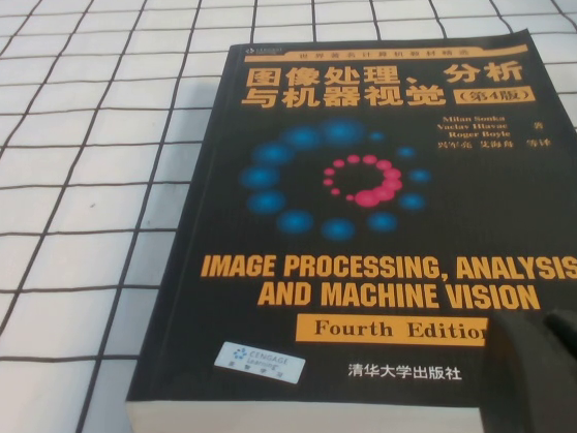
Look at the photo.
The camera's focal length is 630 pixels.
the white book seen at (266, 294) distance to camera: no white book in view
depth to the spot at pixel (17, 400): 27.0 centimeters
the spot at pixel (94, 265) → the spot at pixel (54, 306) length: 3.0 centimeters
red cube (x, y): red cube not visible
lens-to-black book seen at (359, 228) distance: 27.9 centimeters
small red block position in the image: no small red block visible
